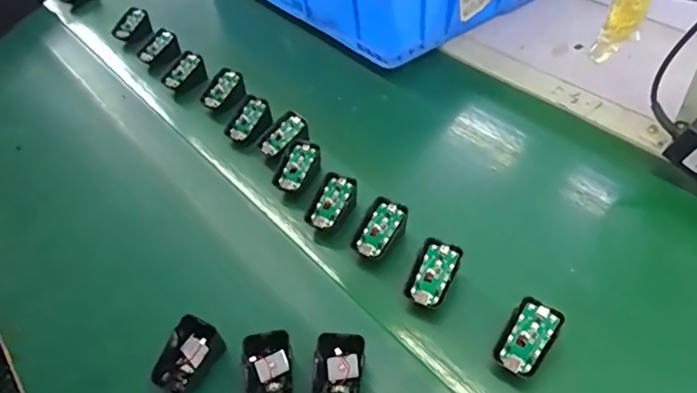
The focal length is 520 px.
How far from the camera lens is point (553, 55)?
2.670 feet

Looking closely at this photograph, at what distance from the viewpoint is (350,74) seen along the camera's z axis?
927 mm

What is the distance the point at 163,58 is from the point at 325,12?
279mm

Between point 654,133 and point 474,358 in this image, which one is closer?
point 474,358

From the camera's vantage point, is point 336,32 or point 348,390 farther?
point 336,32

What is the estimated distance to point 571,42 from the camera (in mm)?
810

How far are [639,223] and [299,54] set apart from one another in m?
0.660

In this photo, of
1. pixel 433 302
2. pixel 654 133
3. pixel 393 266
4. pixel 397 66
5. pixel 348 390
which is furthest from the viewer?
pixel 397 66

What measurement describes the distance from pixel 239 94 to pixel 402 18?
262 mm

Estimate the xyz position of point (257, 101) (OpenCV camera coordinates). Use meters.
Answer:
(-0.124, -0.131, 0.737)

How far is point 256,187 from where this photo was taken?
0.686 meters

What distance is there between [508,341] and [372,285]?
0.512 feet

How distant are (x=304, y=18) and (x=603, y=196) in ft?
1.955

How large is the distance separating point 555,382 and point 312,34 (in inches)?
33.66

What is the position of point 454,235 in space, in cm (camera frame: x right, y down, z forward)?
(14.1, 5.2, 67.4)

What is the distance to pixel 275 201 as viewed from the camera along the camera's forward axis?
2.146 ft

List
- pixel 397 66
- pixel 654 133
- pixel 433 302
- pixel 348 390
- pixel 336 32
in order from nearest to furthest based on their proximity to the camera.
pixel 348 390, pixel 433 302, pixel 654 133, pixel 397 66, pixel 336 32

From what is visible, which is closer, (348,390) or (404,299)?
(348,390)

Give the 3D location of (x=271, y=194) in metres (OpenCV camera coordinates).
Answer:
(-0.096, -0.001, 0.663)

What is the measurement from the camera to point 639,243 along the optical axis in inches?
23.20

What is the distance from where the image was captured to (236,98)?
777 mm

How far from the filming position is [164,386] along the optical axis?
0.480 m

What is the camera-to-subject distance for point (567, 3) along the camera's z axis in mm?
815
